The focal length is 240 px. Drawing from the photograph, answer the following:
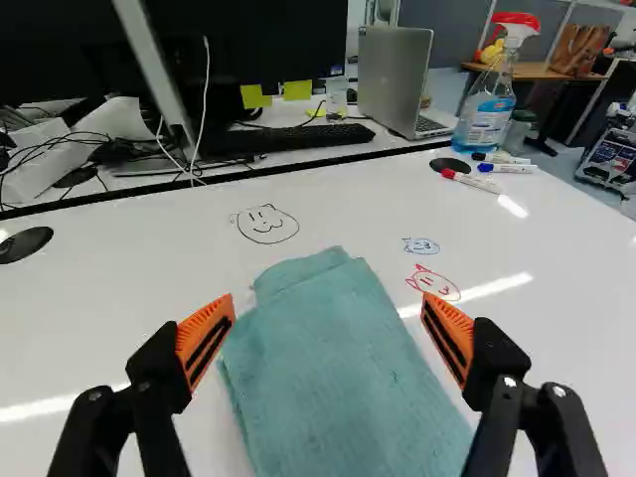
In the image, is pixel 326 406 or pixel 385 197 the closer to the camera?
pixel 326 406

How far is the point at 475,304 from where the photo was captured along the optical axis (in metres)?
0.290

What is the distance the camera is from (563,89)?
240.7cm

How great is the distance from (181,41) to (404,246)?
20.29 inches

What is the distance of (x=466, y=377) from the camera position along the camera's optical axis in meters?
0.121

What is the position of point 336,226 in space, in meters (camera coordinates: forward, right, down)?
(0.403, 0.016, -0.036)

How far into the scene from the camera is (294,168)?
0.563 metres

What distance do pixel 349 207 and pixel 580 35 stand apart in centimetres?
345.3

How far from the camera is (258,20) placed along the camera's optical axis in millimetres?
429

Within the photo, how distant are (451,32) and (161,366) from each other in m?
3.052

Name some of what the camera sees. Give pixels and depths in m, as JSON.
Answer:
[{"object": "markers", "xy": [472, 181], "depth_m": 0.481}, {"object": "spray bottle", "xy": [486, 119], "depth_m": 0.542}, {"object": "green towel", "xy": [338, 369], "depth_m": 0.224}, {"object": "black monitor", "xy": [273, 45], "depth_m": 0.473}]

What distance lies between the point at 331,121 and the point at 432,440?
787mm

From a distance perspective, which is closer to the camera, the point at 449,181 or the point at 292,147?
the point at 449,181

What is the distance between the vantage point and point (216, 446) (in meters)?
0.192

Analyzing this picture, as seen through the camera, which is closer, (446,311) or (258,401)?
(446,311)

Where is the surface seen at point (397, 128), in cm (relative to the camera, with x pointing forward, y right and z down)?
(67.3, 20.0, -33.8)

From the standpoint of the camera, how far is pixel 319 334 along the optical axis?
0.810 ft

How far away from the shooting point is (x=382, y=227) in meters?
0.400
